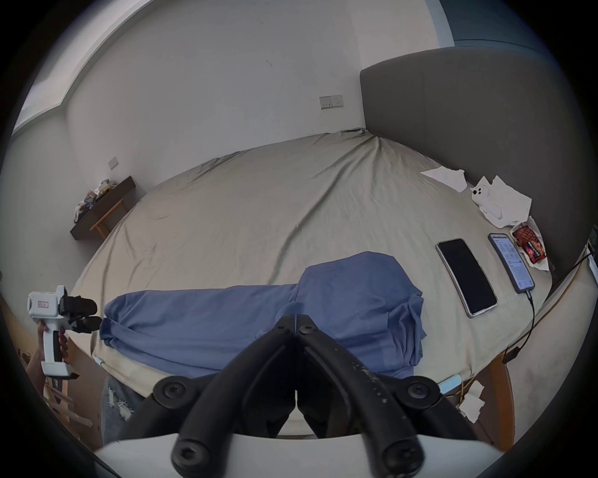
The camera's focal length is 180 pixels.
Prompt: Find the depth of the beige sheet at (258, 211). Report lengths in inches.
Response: approximately 18.9 inches

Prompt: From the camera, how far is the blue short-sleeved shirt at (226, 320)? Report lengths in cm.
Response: approximately 23.9 centimetres

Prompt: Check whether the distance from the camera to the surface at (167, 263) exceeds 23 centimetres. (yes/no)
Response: yes

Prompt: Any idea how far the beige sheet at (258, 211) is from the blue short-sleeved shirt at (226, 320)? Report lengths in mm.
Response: approximately 315 millimetres

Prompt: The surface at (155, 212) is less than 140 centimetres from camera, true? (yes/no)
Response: yes

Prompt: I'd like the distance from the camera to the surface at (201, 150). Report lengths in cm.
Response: approximately 121.3 centimetres

